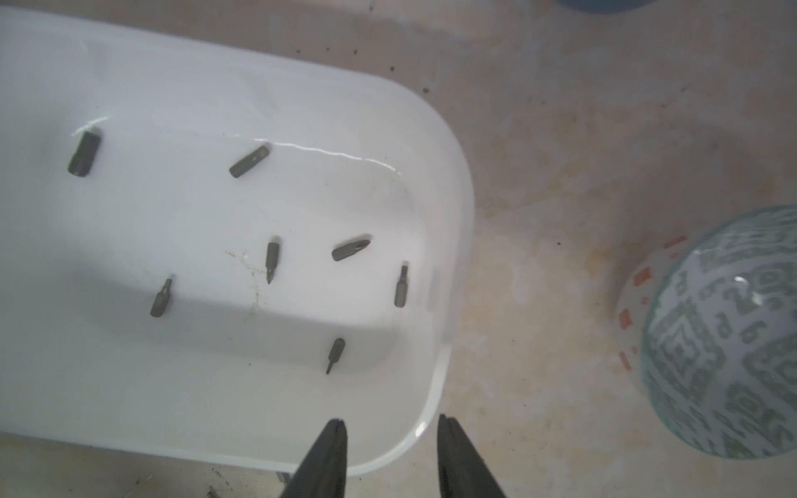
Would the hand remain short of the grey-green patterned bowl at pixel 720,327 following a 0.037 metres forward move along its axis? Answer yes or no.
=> Yes
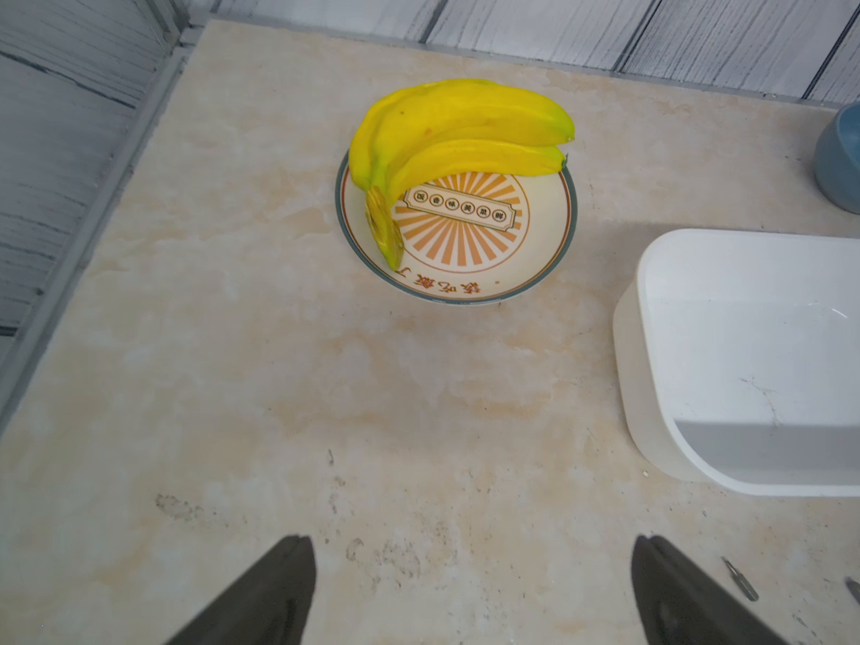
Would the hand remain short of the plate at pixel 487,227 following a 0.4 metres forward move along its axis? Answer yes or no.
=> No
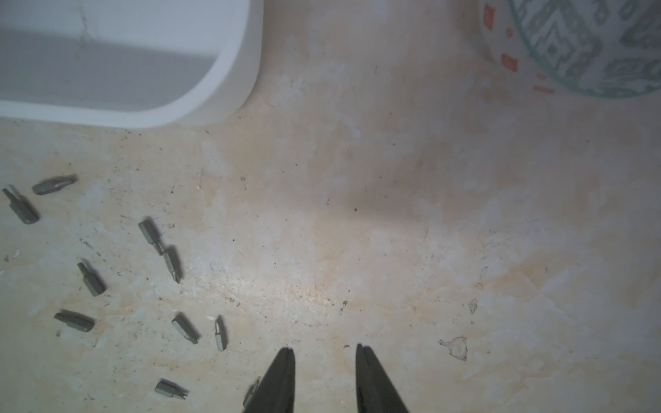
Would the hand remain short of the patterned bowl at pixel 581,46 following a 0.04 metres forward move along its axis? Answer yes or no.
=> Yes
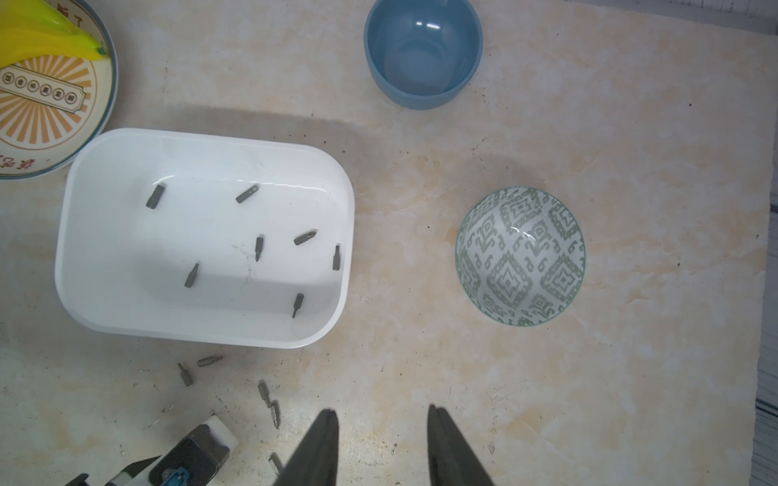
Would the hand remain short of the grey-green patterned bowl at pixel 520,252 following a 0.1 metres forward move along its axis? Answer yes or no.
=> Yes
